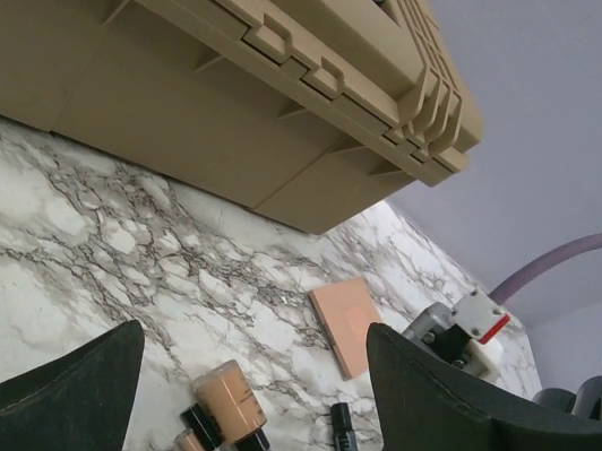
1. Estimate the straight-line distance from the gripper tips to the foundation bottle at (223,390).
The gap is 18.0 cm.
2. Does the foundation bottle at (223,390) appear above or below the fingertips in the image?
In the image, the foundation bottle at (223,390) is below the fingertips.
